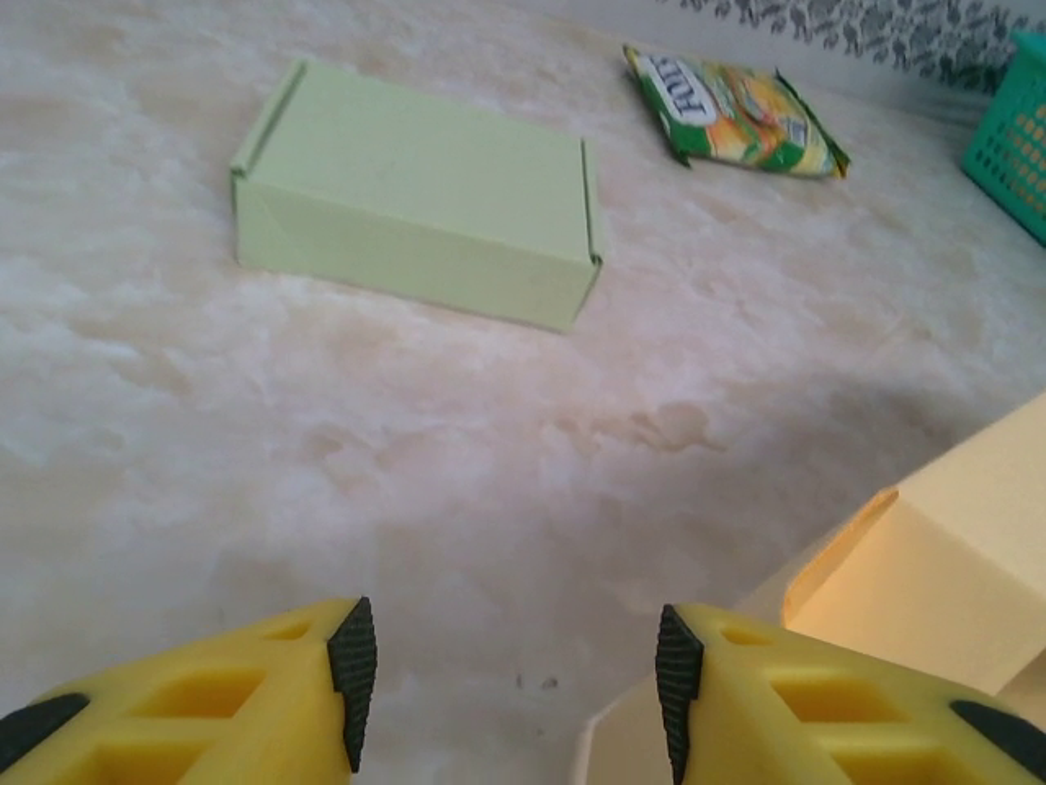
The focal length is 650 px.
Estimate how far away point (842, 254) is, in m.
0.426
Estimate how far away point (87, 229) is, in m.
0.257
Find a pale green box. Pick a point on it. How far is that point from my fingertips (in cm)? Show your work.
Where the fingertips would meet: pixel (517, 632), depth ≈ 9.4 cm
Pale green box: pixel (371, 183), depth ≈ 26.1 cm
Forward = object depth − fingertip depth = 26.1 − 9.4 = 16.7 cm
Right of the fingertips ≈ -5.8 cm
Down from the fingertips ≈ -12.1 cm
Distance = √(forward² + right² + down²) = √(16.7² + (-5.8)² + (-12.1)²) = 21.4 cm
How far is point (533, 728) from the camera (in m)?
0.189
